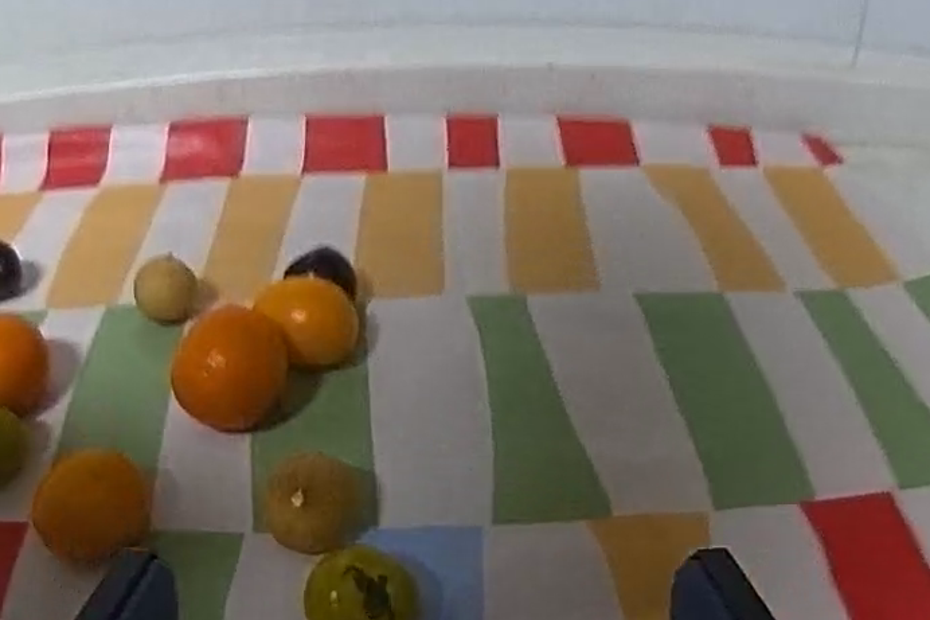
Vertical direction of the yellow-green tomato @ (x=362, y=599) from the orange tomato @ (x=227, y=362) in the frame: down
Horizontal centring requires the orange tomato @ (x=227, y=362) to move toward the right.
